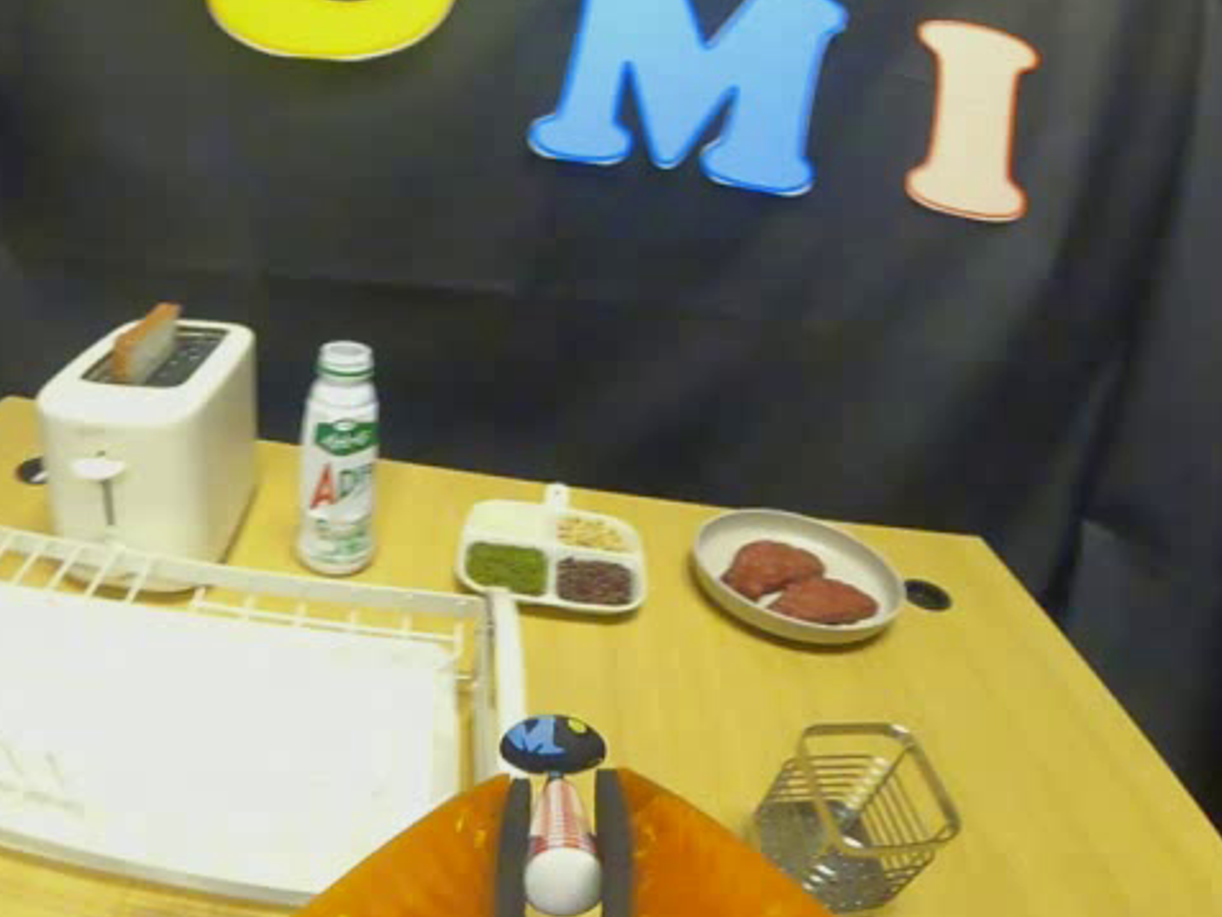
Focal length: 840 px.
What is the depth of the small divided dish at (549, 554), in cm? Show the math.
Real size ≈ 15.3 cm
Edge pixels: (462, 534), (642, 559)
Size in the image = √((642 - 462)² + (559 - 534)²) = 182 px
Depth = focal length × real size / size in the image = 840 × 15.3 / 182 = 70.6 cm
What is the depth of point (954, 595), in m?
0.762
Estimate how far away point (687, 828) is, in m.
0.114
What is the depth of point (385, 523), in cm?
70.4
